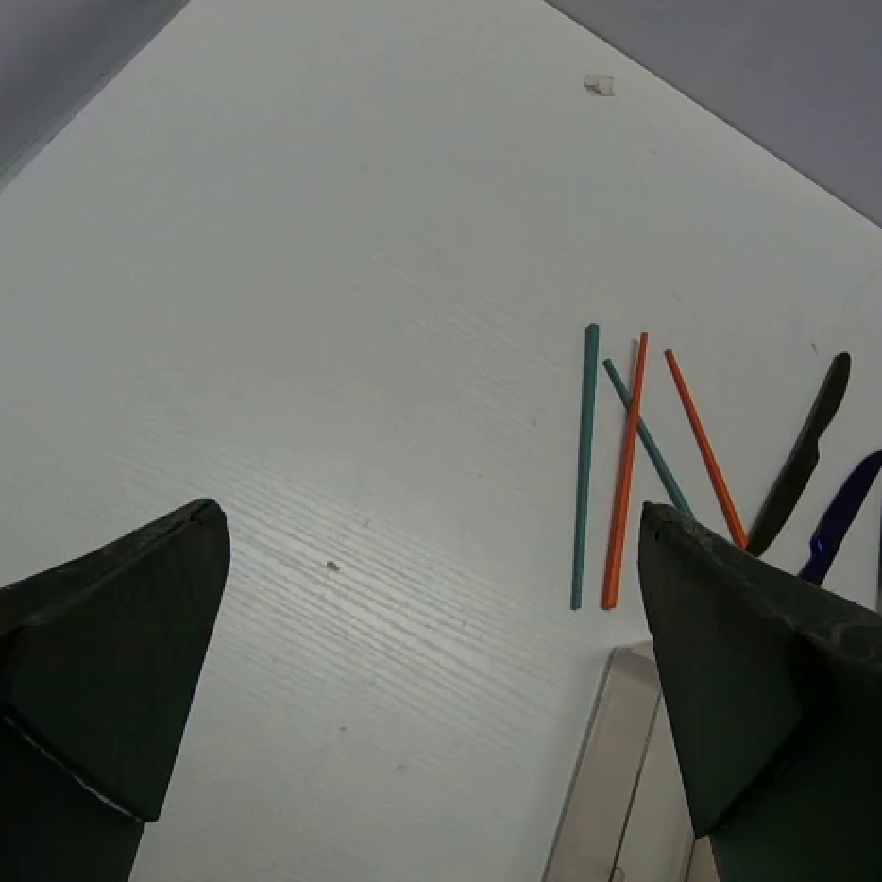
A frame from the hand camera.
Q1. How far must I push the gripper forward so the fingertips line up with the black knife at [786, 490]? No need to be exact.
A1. roughly 209 mm

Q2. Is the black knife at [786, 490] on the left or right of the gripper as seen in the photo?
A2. right

